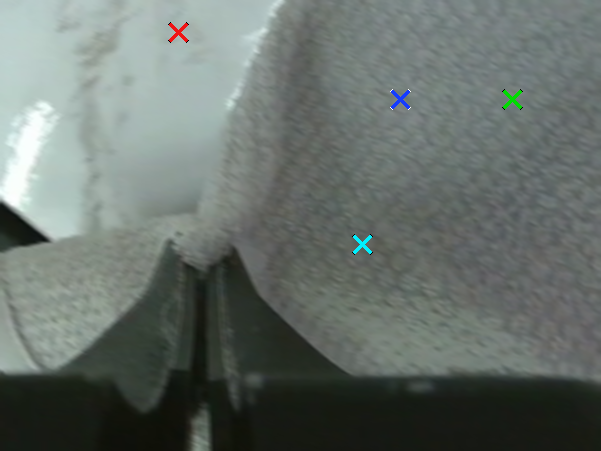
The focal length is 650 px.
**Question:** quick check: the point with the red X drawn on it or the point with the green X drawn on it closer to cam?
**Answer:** point with the green X drawn on it

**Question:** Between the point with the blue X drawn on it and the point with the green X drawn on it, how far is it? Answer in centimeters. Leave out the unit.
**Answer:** 2.4

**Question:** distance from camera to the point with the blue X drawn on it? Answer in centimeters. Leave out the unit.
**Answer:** 15.6

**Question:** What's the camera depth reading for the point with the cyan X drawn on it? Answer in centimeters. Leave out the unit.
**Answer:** 16.7

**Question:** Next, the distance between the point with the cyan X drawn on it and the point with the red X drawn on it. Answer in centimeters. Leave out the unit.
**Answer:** 8.0

